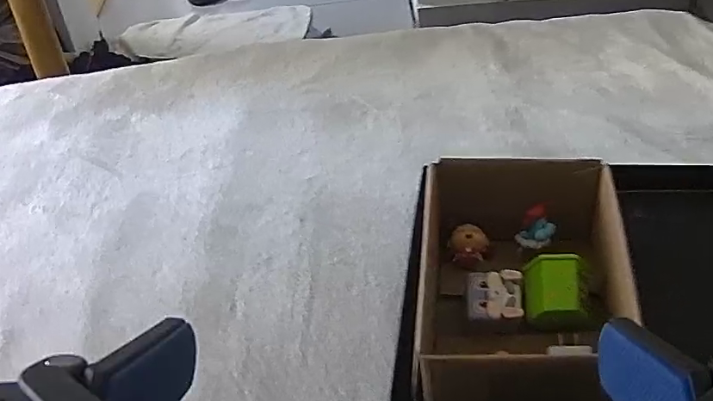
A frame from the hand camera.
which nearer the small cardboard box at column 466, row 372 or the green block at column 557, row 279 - the small cardboard box
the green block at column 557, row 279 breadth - 5.2 cm
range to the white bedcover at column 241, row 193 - 69.3 cm
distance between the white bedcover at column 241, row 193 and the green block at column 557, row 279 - 36.6 cm
